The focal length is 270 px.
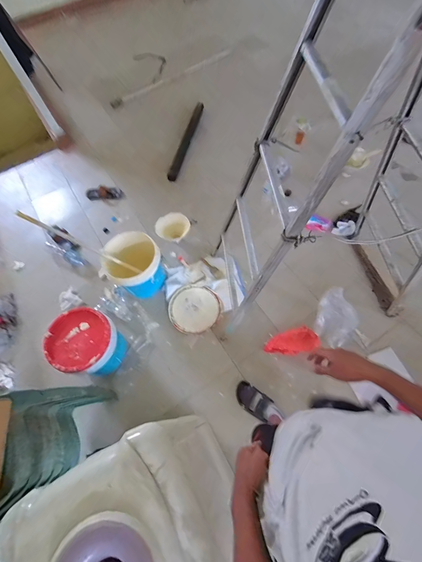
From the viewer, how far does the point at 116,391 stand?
1308 millimetres

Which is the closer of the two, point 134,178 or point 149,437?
point 149,437

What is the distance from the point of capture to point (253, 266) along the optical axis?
1.01 m

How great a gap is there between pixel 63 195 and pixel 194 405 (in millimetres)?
1625

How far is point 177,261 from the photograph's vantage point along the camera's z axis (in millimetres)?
1627

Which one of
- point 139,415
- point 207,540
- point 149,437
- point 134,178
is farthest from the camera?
point 134,178

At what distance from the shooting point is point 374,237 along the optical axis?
4.718ft

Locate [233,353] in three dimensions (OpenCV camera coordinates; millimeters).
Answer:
(119, 380, 1408)

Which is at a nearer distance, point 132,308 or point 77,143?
point 132,308

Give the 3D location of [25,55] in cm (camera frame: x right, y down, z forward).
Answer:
(-118.1, -144.1, 170.4)

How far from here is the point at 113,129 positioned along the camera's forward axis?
7.133 feet

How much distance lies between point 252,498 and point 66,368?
946mm

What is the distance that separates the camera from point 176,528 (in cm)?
40.6

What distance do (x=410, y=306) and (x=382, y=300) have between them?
0.13 metres

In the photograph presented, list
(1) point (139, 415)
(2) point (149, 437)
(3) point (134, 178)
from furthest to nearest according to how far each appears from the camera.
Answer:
(3) point (134, 178)
(1) point (139, 415)
(2) point (149, 437)

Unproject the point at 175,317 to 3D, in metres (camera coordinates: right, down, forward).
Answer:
(-0.199, 0.201, 1.478)

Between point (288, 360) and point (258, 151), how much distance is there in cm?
99.8

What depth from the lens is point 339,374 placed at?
1.712 ft

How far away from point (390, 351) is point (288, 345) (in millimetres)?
506

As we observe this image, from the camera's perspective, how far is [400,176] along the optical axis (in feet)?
5.89

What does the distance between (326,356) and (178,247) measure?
1.21 metres

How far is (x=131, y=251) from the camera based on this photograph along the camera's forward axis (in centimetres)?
141.0
